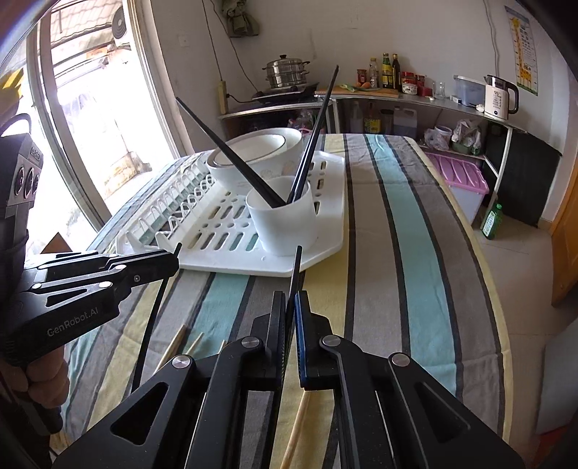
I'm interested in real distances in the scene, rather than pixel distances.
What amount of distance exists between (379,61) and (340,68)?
0.900ft

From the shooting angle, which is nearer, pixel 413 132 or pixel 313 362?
pixel 313 362

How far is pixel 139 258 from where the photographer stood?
0.427 feet

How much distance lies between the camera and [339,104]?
1.009 meters

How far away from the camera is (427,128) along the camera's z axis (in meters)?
1.123

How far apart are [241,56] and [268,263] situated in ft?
5.795

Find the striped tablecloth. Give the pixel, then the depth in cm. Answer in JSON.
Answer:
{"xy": [415, 253], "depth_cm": 21.8}

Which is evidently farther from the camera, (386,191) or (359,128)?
(359,128)

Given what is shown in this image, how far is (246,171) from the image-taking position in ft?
0.750

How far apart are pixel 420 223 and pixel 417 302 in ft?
0.381

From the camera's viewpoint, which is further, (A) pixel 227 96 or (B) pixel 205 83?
(A) pixel 227 96

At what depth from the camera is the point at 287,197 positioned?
0.798 ft

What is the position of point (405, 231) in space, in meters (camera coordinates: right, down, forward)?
(0.143, -0.014, 0.244)

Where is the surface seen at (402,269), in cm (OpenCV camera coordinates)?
(11.9, 2.8, 20.7)

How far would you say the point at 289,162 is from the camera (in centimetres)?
28.8

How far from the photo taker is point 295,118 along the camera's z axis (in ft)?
3.940

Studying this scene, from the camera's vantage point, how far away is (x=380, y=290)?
19.6 centimetres

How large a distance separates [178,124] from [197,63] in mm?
409
